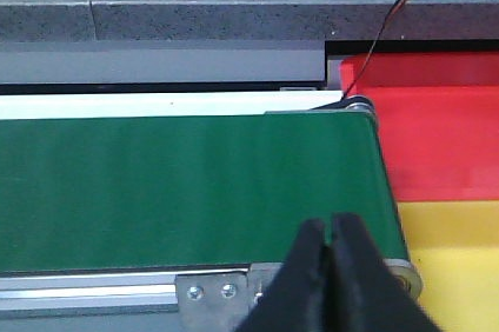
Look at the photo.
Reading the camera's view from left to right, is the gripper reached before the green conveyor belt at 97,193? -> no
When the red tray at 481,126 is dragged toward the photo's centre, which side of it trails, left or right? -> right
